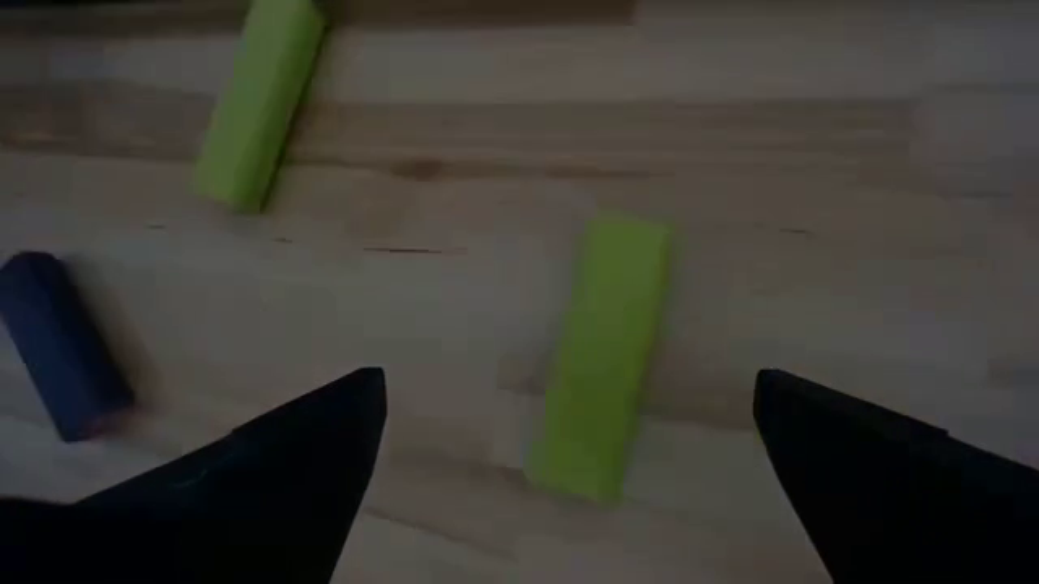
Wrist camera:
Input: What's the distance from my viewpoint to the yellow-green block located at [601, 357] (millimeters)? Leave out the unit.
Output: 140
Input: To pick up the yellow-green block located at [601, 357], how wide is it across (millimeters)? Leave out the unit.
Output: 25
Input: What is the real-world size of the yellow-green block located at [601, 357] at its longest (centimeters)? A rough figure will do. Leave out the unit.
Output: 8
